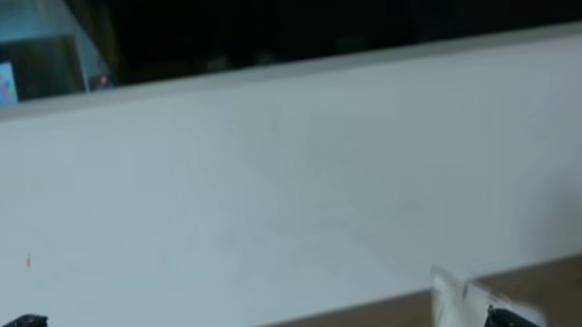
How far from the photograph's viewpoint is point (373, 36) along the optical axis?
2.219 feet

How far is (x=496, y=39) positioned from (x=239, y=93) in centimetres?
40.6

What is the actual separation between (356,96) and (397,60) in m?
0.08

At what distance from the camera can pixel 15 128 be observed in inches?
21.67

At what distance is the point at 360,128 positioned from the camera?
2.166ft

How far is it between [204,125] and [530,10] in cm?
53.4

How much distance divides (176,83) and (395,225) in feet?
1.26

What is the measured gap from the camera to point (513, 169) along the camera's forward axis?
733mm

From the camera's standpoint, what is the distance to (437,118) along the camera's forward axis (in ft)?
2.25

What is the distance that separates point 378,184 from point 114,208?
1.250ft

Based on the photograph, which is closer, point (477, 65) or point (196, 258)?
point (196, 258)

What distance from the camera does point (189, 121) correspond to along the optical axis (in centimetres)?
60.1

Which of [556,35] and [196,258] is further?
[556,35]

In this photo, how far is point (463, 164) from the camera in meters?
0.71

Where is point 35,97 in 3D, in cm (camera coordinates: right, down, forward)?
(-34.3, -8.8, 58.0)

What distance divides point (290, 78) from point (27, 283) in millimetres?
457

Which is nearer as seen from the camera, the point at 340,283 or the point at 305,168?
the point at 305,168

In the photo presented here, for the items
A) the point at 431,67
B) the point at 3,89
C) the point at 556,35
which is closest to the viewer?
the point at 3,89

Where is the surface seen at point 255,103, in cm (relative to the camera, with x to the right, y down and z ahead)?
(-4.9, -8.2, 61.9)

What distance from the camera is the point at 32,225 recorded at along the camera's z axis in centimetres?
57.1

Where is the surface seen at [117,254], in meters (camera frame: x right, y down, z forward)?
(-0.241, 0.126, 0.603)

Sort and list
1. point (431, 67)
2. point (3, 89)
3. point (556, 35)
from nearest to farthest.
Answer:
point (3, 89) → point (431, 67) → point (556, 35)

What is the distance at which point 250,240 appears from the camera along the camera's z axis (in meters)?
0.65
